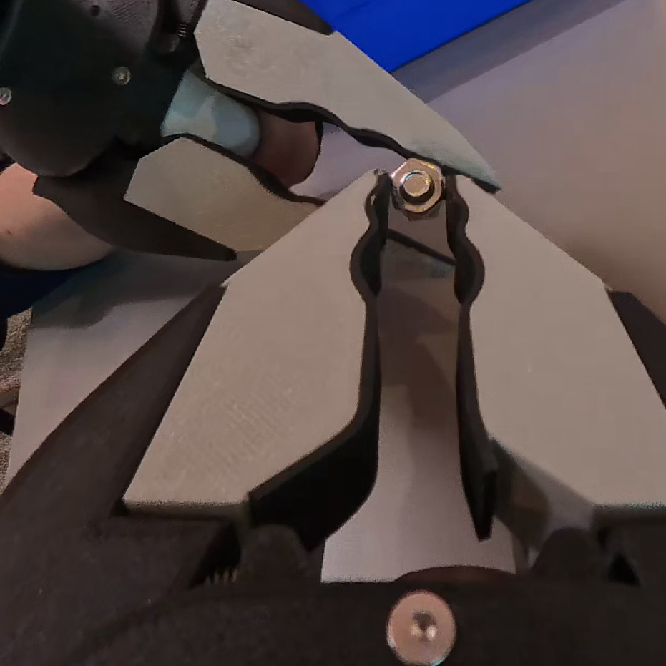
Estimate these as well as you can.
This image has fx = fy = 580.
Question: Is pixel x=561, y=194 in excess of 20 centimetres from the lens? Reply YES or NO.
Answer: YES

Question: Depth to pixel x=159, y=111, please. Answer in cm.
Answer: approx. 18.0 centimetres

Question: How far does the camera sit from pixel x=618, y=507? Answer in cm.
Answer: approx. 6.4 centimetres

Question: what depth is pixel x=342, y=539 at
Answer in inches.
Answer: approx. 8.3 inches

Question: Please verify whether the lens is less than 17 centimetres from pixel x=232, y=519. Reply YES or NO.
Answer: YES

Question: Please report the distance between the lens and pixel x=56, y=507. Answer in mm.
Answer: approx. 73 millimetres

